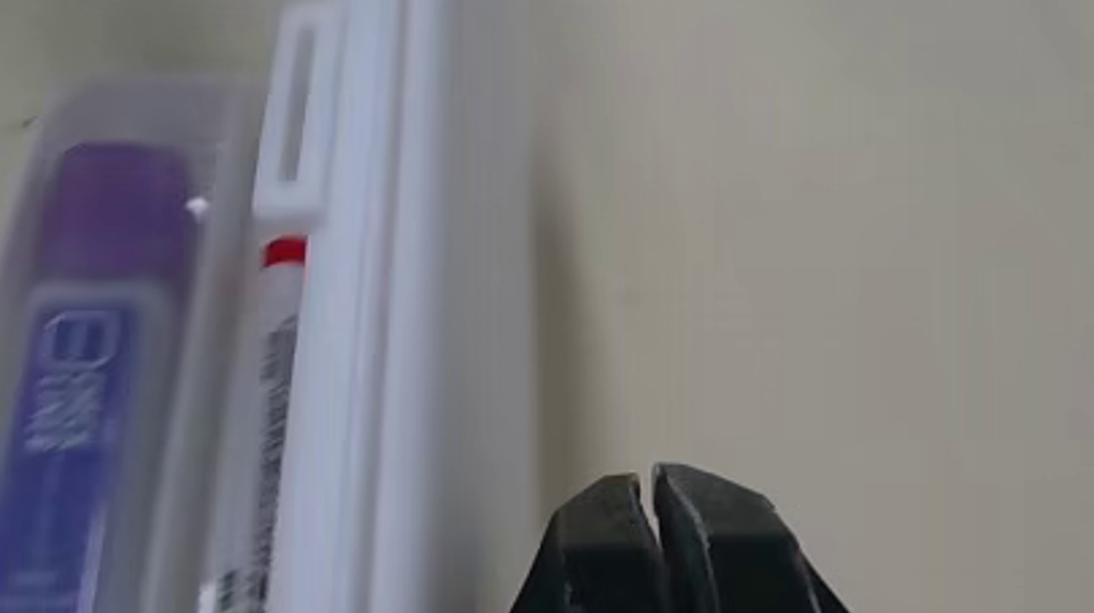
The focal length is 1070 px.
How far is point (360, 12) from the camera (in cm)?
11.1
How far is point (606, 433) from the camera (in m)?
0.217
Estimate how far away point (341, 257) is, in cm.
9.7
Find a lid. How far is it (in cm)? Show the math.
Pixel: (114, 222)
Opposite edges: (47, 205), (192, 220)
Size in the image = √((192 - 47)² + (220 - 205)²) = 146 px
Actual size ≈ 2.7 cm
Distance from the camera = focal length × actual size / size in the image = 1070 × 2.7 / 146 = 19.8 cm
